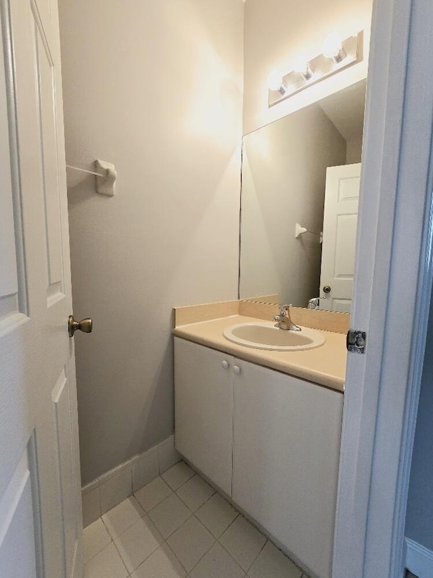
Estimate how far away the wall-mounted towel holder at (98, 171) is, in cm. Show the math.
Opposite edges: (68, 164), (109, 197)
Actual size ≈ 21.1 cm
Size in pixels = √((109 - 68)² + (197 - 164)²) = 53 px
Focal length ≈ 250 px
Depth = focal length · actual size / size in pixels = 250 · 21.1 / 53 = 99.5 cm
